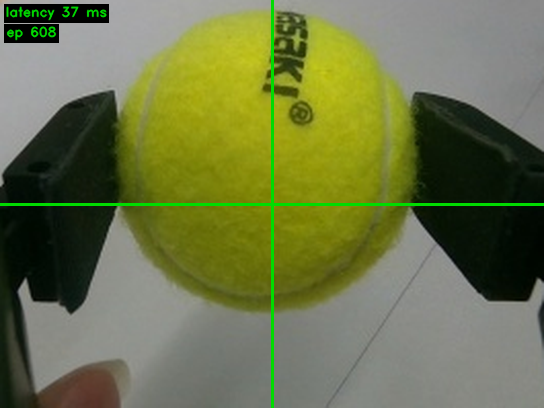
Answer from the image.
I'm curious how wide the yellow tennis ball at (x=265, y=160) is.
A gripper closing on the yellow tennis ball at (x=265, y=160) needs an opening of about 6.6 cm.
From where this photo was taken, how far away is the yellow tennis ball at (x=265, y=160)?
In this image, the depth of the yellow tennis ball at (x=265, y=160) is roughly 8.6 cm.
